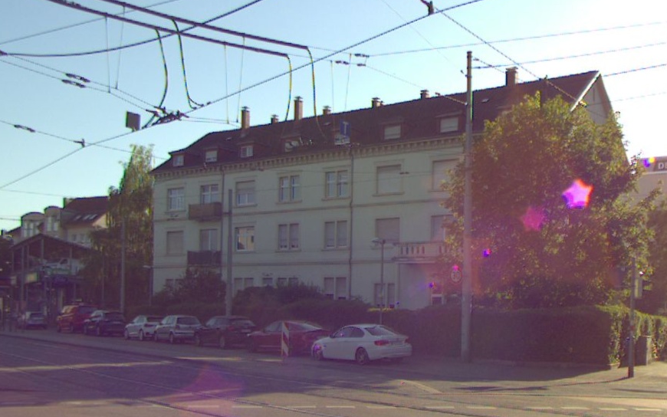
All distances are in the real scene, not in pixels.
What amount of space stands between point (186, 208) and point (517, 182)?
36824 millimetres

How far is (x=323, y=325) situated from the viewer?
3404cm

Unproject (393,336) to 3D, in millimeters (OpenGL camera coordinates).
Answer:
(2133, -4283, -26171)

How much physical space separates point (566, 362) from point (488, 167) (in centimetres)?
919

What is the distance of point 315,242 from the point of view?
55.8m

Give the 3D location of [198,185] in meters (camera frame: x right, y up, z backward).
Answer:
(-11.11, 1.78, -63.68)

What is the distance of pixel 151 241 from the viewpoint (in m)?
66.0

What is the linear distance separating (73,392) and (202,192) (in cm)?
5124

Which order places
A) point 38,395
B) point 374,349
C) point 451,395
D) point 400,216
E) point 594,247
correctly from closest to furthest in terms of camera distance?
1. point 38,395
2. point 451,395
3. point 374,349
4. point 594,247
5. point 400,216

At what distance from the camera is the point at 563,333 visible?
24.4m

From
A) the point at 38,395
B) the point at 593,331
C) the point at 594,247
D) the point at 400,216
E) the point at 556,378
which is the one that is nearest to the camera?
the point at 38,395

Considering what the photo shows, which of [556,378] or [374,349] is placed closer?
[556,378]

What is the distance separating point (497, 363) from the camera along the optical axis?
24.1 meters

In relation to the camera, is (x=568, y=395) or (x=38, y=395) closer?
(x=38, y=395)

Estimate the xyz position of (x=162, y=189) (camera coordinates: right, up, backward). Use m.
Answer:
(-14.46, 1.43, -65.71)

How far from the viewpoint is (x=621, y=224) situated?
96.2ft

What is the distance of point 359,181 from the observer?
177 ft

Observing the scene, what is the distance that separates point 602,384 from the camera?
17.6 meters

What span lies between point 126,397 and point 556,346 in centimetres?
1573

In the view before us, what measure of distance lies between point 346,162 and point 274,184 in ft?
22.2

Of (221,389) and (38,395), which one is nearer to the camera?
(38,395)

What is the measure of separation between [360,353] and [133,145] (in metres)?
48.9

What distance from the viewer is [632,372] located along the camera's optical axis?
22.0m
